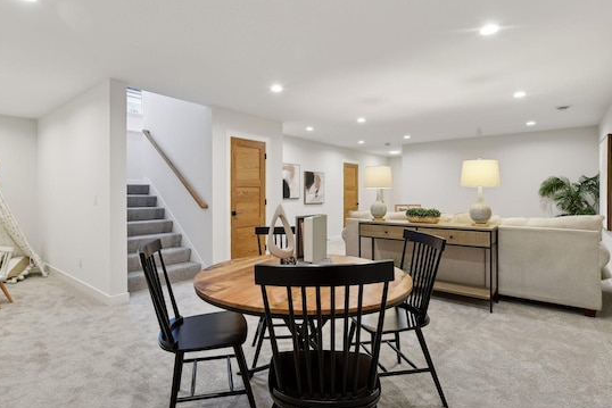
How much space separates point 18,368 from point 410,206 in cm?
700

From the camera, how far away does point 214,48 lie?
308 cm

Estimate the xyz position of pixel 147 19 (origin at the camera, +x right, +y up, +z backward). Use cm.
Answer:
(-113, 131, -256)

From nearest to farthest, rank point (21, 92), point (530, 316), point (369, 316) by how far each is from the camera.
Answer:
point (369, 316)
point (530, 316)
point (21, 92)

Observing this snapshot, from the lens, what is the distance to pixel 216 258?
492 centimetres

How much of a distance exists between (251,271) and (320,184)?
6612mm

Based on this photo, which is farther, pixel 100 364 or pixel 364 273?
pixel 100 364

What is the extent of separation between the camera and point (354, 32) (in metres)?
2.80

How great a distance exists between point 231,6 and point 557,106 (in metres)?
4.95

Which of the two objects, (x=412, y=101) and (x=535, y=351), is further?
(x=412, y=101)

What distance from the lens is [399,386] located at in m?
2.18

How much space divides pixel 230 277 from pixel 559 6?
107 inches

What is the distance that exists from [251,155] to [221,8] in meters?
3.13

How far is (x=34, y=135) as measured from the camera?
569 cm

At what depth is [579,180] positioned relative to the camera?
22.8 feet

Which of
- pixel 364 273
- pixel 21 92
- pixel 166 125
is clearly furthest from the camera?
pixel 166 125

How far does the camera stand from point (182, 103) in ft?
17.8

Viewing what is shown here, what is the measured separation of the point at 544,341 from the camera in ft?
9.33

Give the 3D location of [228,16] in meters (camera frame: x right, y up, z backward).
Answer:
(-0.54, 1.31, -2.53)

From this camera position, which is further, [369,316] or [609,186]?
[609,186]

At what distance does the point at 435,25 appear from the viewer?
268cm

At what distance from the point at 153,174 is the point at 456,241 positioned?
15.7 ft

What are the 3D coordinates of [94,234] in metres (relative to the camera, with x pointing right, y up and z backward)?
(-2.35, -0.34, -4.03)
